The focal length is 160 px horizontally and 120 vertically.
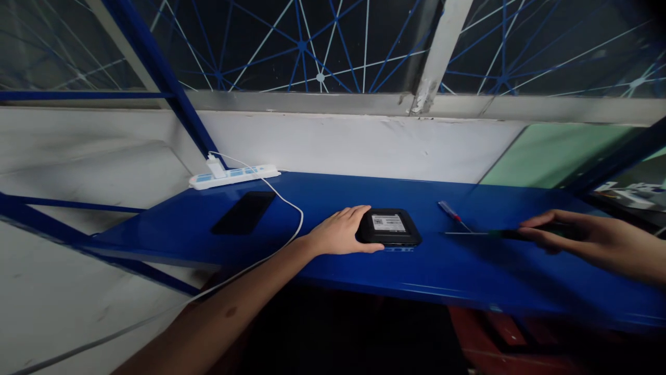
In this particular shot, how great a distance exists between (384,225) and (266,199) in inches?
11.99

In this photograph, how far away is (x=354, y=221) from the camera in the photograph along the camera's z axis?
306 mm

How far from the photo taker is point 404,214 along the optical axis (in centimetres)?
35.6

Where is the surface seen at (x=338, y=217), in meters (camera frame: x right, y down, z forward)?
(-0.004, 0.083, 0.321)

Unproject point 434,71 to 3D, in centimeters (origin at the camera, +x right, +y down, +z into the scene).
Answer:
(23.1, -36.9, 39.8)

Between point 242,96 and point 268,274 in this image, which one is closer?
point 268,274

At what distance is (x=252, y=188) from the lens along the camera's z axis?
0.55m

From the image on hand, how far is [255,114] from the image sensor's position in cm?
48.8

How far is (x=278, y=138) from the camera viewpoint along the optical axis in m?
0.51

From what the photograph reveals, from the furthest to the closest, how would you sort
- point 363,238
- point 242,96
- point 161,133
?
point 161,133
point 242,96
point 363,238

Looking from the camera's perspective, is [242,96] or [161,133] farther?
[161,133]

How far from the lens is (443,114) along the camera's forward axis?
473mm

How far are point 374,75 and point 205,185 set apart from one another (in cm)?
61.3

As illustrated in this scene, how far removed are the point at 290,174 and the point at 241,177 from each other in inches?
5.80

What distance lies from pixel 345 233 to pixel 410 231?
124mm

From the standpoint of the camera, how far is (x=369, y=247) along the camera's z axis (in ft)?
0.92

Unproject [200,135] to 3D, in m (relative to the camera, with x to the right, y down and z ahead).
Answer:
(-0.434, -0.206, 0.506)

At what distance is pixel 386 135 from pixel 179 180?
0.79 metres

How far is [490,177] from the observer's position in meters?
0.52

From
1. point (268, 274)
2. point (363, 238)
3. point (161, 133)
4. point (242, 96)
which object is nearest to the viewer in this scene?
point (268, 274)

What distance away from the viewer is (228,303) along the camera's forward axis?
0.619 ft

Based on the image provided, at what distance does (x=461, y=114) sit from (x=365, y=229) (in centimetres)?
52.1
